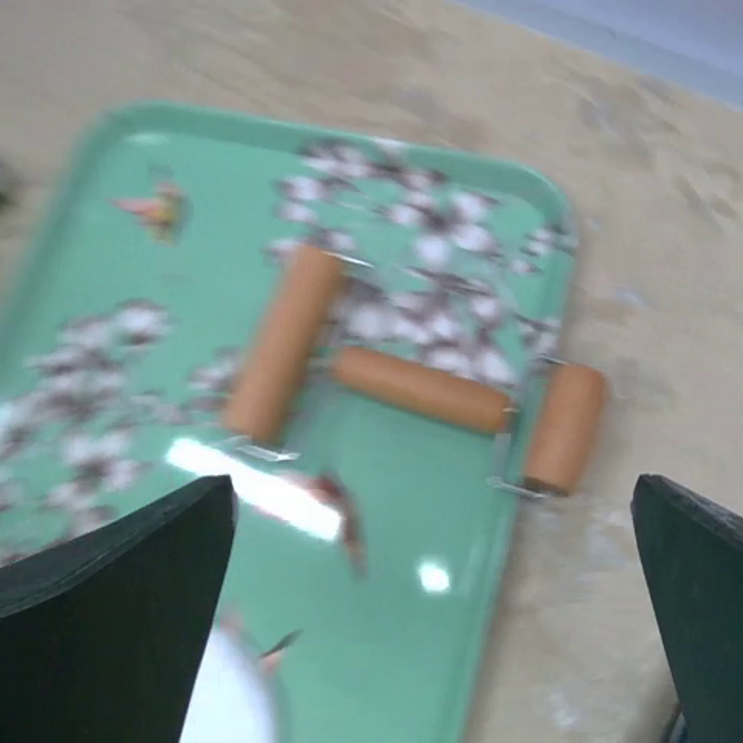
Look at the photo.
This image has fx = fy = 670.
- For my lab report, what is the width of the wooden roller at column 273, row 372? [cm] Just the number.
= 2.9
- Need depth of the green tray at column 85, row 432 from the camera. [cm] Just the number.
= 36.4
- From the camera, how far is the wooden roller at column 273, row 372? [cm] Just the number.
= 33.6
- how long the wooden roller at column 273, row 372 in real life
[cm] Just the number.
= 10.3
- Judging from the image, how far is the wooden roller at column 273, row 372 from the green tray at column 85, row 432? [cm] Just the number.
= 11.8
